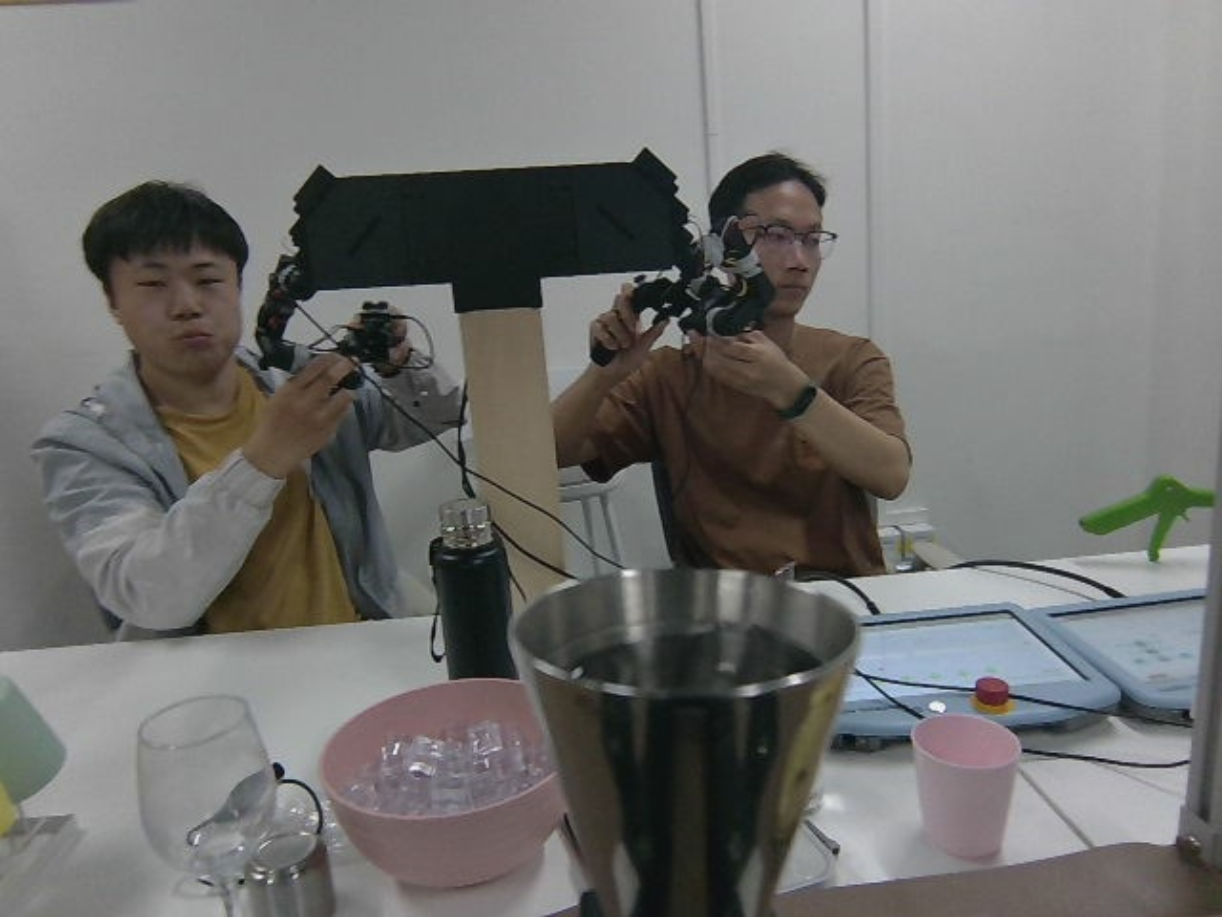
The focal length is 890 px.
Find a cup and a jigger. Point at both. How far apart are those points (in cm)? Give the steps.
Cup: at (965, 753), depth ≈ 66.9 cm
Jigger: at (669, 831), depth ≈ 14.9 cm
Difference across the image ≈ 30.1 cm
Depth difference = 66.9 - 14.9 = 52.0 cm
Distance = √(difference across the image² + depth difference²) = √(30.1² + 52.0²) = 60.1 cm
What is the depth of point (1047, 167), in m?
2.339
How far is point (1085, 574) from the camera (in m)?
1.136
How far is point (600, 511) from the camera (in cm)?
202.2
